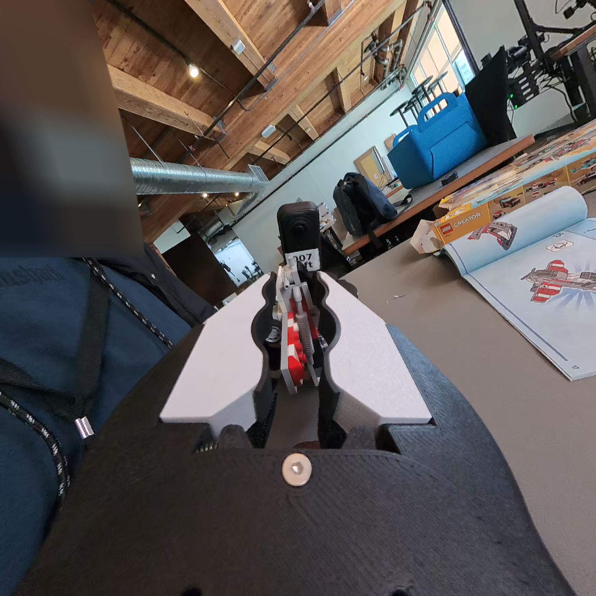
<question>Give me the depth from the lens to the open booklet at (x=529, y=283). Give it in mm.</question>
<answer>242 mm.</answer>
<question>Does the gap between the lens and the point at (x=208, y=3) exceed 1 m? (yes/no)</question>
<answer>Yes.</answer>
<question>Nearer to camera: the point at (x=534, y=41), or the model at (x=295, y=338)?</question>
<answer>The model at (x=295, y=338).</answer>
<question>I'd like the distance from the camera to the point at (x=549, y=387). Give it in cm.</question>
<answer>15.7 cm.</answer>
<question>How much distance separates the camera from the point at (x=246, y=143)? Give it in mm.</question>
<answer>4567 mm.</answer>
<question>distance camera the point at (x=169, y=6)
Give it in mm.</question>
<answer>2479 mm.</answer>
